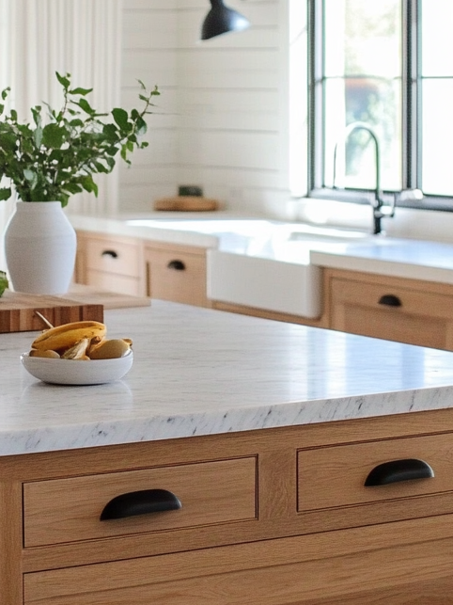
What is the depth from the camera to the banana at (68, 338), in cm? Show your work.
Edge pixels: (32, 350), (103, 322)
Actual size parallel to the image plane ≈ 14.0 cm
Apparent size = √((103 - 32)² + (350 - 322)²) = 76 px
Focal length ≈ 1450 px
Distance from the camera = focal length × actual size / apparent size = 1450 × 14.0 / 76 = 267.1 cm
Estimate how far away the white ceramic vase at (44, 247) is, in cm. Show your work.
Edge pixels: (40, 201), (40, 294)
Actual size parallel to the image plane ≈ 23.2 cm
Apparent size = 294 - 201 = 93 px
Distance from the camera = focal length × actual size / apparent size = 1450 × 23.2 / 93 = 361.7 cm
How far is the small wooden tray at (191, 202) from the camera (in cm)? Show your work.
Edge pixels: (153, 203), (220, 204)
Actual size parallel to the image plane ≈ 30.0 cm
Apparent size = √((220 - 153)² + (204 - 203)²) = 67 px
Distance from the camera = focal length × actual size / apparent size = 1450 × 30.0 / 67 = 649.3 cm
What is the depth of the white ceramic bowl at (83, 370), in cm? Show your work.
Edge pixels: (22, 364), (133, 363)
Actual size parallel to the image plane ≈ 19.9 cm
Apparent size = √((133 - 22)² + (364 - 363)²) = 111 px
Distance from the camera = focal length × actual size / apparent size = 1450 × 19.9 / 111 = 260.0 cm
